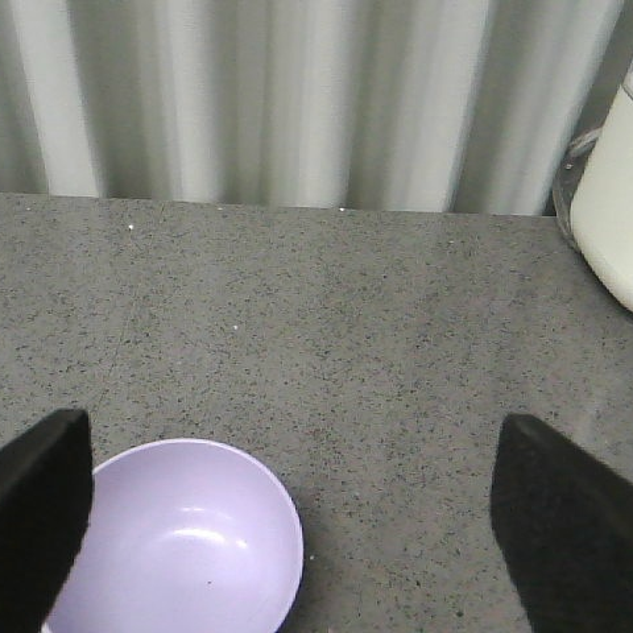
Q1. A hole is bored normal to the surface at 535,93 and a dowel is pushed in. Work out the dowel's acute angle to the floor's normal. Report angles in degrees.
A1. 89°.

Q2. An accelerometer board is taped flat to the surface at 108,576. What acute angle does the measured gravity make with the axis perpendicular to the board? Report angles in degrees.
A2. 38°.

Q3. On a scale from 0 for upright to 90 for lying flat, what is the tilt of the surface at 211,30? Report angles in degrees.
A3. 1°.

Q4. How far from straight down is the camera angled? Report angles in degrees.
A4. 49°.

